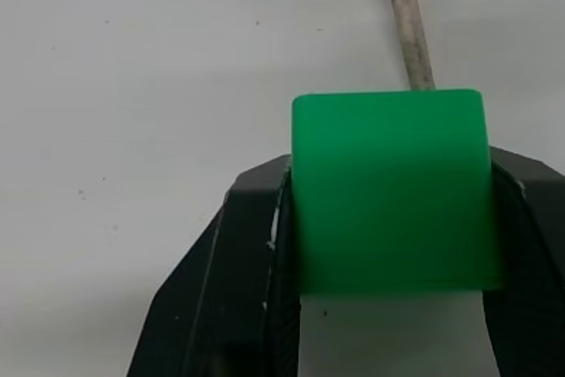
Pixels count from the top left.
The distance from the camera to the green block at pixel (396,190) is 0.078 metres.
The real width of the green block at pixel (396,190) is roughly 0.027 metres.
